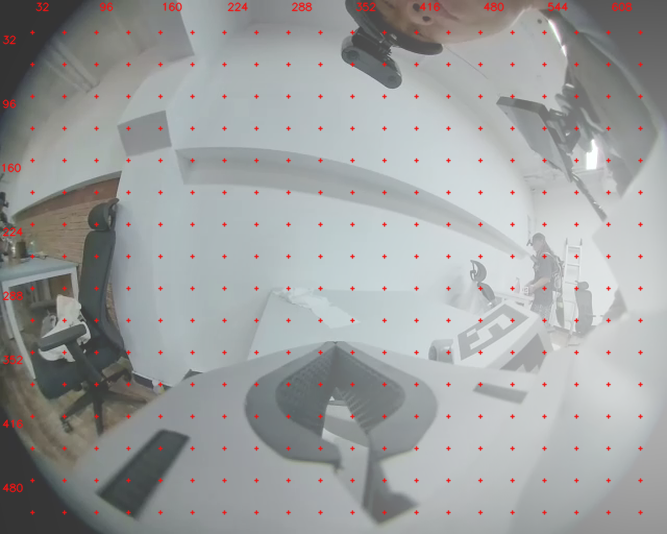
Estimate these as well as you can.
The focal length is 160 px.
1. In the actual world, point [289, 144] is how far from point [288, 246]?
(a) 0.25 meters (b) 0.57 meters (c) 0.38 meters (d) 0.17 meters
b
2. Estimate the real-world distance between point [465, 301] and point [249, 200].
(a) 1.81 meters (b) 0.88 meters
a
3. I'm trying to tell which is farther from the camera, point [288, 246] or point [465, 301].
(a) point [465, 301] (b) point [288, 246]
a
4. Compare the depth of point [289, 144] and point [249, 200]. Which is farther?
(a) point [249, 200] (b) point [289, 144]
a
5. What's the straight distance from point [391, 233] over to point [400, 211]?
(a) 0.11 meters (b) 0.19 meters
b
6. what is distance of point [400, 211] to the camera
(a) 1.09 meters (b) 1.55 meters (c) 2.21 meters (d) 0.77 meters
a
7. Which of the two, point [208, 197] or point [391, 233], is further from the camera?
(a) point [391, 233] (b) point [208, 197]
a
